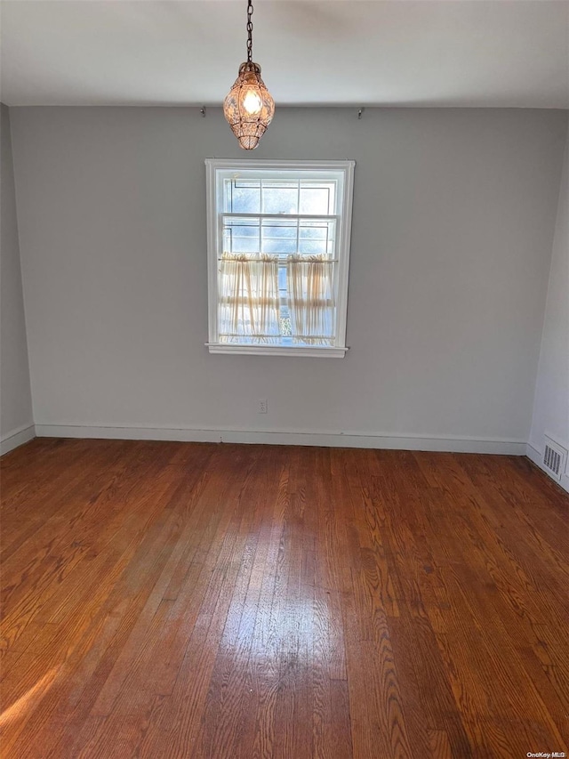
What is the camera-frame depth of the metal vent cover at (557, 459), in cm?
320.1
